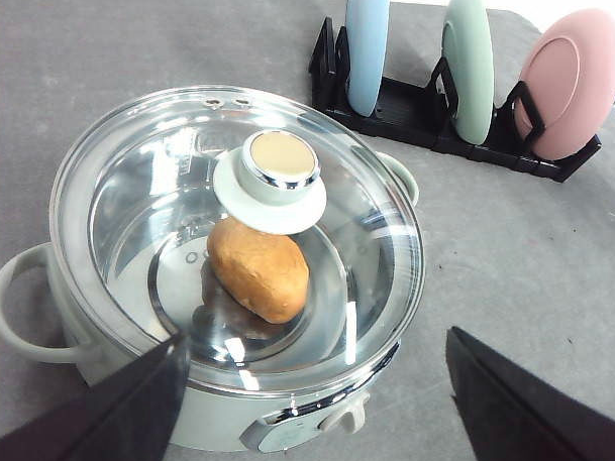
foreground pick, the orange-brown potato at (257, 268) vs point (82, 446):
point (82, 446)
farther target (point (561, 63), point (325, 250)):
point (561, 63)
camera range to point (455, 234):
56.3 centimetres
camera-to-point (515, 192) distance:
65.2 centimetres
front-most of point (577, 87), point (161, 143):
point (161, 143)
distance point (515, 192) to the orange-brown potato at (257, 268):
47.2 centimetres
